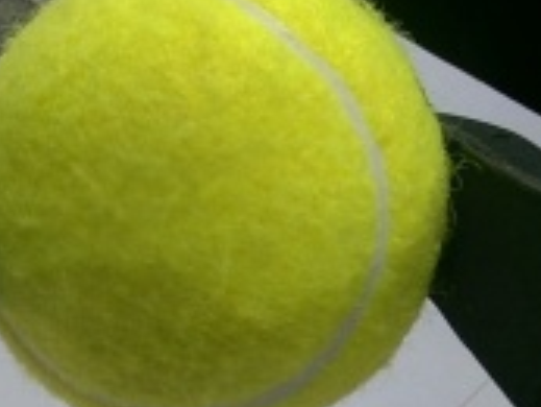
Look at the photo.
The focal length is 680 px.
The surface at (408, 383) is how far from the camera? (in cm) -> Close to 39 centimetres.
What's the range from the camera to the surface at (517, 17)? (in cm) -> Estimated at 129 centimetres.
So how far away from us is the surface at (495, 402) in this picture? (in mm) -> The camera is 395 millimetres from the surface at (495, 402).
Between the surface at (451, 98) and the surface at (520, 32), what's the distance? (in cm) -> They're about 74 centimetres apart.
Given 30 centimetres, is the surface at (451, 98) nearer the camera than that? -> No.
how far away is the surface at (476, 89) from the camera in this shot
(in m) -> 0.66 metres or so.
